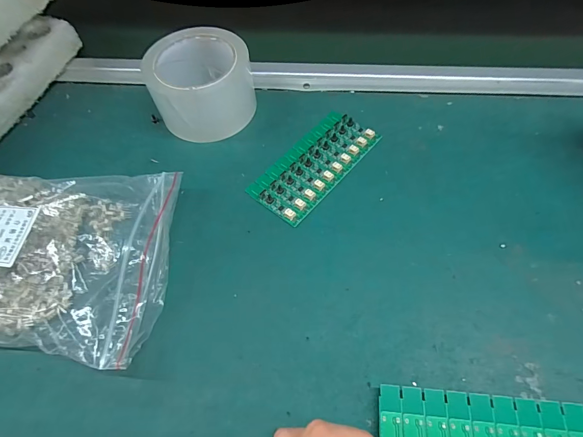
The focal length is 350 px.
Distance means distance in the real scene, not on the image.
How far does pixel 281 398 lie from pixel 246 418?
26 mm

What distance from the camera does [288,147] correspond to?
0.360m

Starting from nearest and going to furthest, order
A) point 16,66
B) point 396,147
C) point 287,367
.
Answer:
point 287,367, point 396,147, point 16,66

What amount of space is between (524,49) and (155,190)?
0.457m

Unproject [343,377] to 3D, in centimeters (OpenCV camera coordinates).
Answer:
(3.6, 11.1, 24.3)

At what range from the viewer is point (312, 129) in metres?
0.370

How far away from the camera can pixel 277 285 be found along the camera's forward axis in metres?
0.283

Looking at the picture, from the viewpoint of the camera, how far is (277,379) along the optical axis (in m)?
0.247

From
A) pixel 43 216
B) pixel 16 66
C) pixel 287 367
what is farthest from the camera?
pixel 16 66

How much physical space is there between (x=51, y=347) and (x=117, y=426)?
7.1cm

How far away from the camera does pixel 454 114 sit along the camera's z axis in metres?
0.374

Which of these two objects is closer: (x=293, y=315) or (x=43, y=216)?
(x=293, y=315)

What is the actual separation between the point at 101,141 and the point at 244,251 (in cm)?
21.1

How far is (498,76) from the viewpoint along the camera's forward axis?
1.283 ft

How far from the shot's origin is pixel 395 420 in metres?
0.220

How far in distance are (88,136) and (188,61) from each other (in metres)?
0.136

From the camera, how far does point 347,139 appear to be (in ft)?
1.184

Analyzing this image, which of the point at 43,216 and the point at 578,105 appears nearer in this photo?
the point at 43,216

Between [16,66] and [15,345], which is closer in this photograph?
[15,345]

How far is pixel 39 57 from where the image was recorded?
0.415 m

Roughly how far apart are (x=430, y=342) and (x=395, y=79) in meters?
0.292

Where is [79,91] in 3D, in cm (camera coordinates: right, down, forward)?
(-25.9, -15.5, 42.7)

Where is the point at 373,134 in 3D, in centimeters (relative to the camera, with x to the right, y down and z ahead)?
(8.5, -8.6, 36.0)
